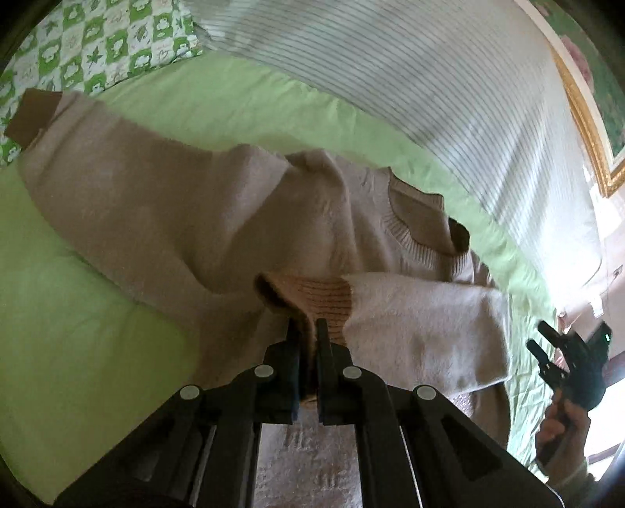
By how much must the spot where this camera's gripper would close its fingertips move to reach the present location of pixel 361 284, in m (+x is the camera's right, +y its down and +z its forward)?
(0.039, -0.018, 0.047)

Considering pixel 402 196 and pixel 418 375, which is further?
pixel 402 196

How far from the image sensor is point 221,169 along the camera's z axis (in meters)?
0.175

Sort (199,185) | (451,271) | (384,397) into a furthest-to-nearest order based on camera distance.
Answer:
(451,271) > (199,185) > (384,397)

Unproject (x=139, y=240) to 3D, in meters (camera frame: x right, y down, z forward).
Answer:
(-0.122, -0.016, 0.142)

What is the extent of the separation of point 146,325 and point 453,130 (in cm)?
39.9

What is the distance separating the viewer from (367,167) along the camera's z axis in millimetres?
240

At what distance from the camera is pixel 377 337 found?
0.599 ft

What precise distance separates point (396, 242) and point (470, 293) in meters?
0.129

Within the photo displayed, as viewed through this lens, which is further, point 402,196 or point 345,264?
point 402,196

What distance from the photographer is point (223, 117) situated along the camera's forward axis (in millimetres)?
199

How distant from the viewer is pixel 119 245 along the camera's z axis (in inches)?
5.33

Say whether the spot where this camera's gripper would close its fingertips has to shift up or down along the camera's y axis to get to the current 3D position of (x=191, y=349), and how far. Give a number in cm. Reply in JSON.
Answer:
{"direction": "down", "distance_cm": 2.5}

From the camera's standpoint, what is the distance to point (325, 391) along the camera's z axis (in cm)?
7.1

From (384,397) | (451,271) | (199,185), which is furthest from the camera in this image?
(451,271)

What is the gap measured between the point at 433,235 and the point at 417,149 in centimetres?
13.7

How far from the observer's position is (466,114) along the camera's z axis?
220 mm

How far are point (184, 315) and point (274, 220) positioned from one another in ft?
0.308

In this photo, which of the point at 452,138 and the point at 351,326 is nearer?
the point at 351,326

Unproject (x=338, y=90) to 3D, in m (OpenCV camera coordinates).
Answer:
(0.038, -0.221, 0.252)

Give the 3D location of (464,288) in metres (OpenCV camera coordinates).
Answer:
(0.185, 0.032, 0.243)

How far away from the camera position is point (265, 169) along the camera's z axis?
7.26 inches

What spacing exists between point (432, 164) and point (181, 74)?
35.6 centimetres

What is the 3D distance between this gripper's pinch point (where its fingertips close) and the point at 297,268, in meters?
0.046

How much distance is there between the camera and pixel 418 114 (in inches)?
9.82

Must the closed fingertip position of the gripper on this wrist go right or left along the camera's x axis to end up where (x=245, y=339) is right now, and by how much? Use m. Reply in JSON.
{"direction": "left", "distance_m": 0.039}

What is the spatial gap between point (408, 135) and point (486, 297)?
0.251 m
